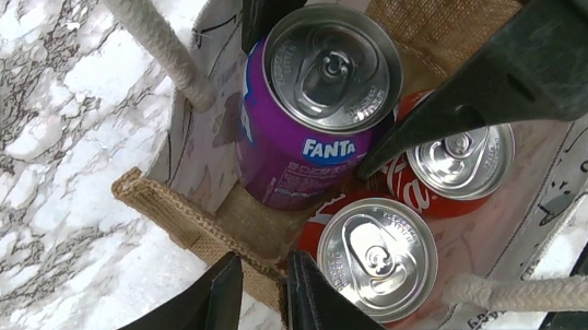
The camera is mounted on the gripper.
Query: What distance along the pointing axis separates the jaws from the red cola can at column 447, row 177?
Result: 2.0 in
Query: Are the gripper fingertips closer than 3.5 in to the bag at column 439, row 6? Write 1 for yes and 0 for no.
Result: 0
Query: Tell me if the tool tip is pointed at the purple Fanta can at column 322, row 79 with no more than 0.65 in of miss. Write 1 for yes and 0 for no.
Result: 0
Query: Would the gripper have to move left or right to meet the red cola can at column 447, row 177?
Result: Right
Query: Give the along-axis distance from the fingertip plane to the purple Fanta can at column 322, row 79.
Result: 2.3 in
